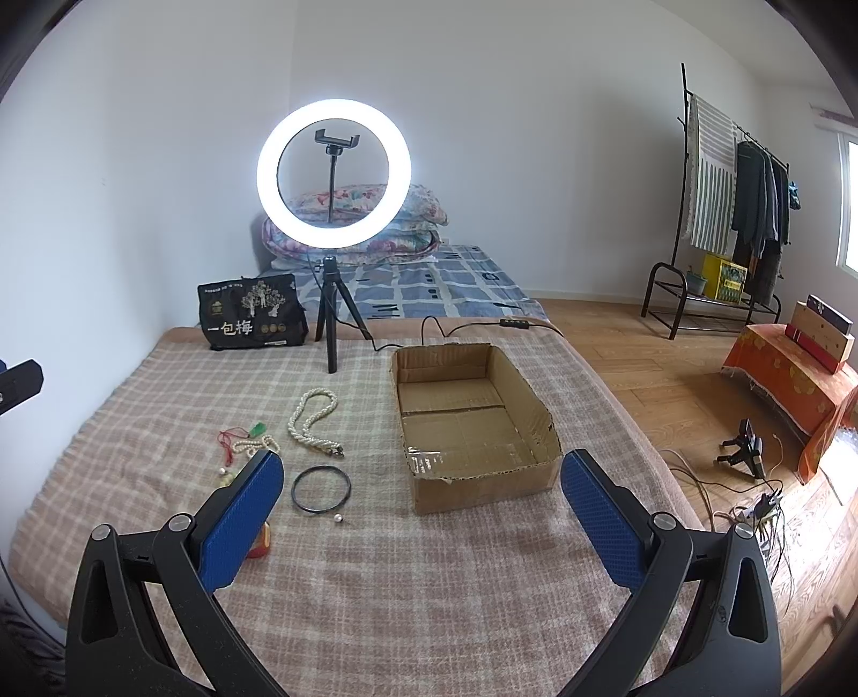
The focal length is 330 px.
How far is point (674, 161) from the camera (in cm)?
139.5
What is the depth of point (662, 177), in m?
1.461
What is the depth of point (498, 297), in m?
0.960
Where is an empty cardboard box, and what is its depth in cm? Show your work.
Pixel: (472, 424)
Edge pixels: (402, 433), (548, 409)
Apparent span = √((548 - 402)² + (433 - 409)²) = 148 px
Real span ≈ 18.9 cm
Distance = focal length · real span / apparent span = 330 · 18.9 / 148 = 42.1 cm
